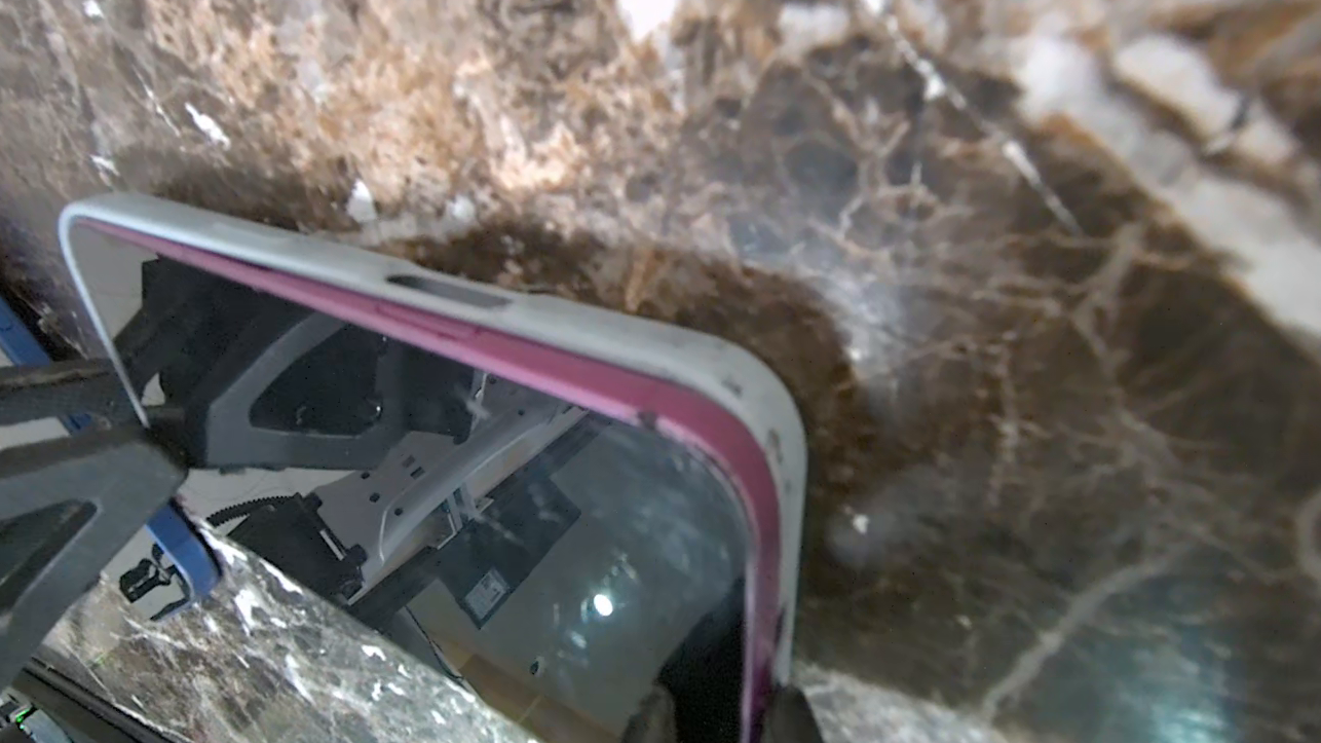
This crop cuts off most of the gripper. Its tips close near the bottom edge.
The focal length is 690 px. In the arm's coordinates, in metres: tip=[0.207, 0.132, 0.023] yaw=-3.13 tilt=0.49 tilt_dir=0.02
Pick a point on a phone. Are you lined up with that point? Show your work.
Phone: pixel (519, 471)
Spot straight below the gripper: (721, 714)
Offset right in the image ≈ -0.037 m
Offset up in the image ≈ 0.023 m
Image right, in the arm's axes = (cos(yaw), sin(yaw)) = (cos(-3.13), sin(-3.13)) = (-1.000, -0.012)
Image up, in the arm's axes = (-sin(yaw), cos(yaw)) = (0.012, -1.000)
Move = offset right × image right + offset up × image up = -0.037 × (-1.000, -0.012) + 0.023 × (0.012, -1.000) = (0.037, -0.023) m
Goal = tip + move = (0.207, 0.132) + (0.037, -0.023) = (0.244, 0.109) m
Distance to move = √(0.037² + (-0.023)²) = 0.044 m
Lined up (within 0.02 m)? 0.044 ≥ 0.02, so no
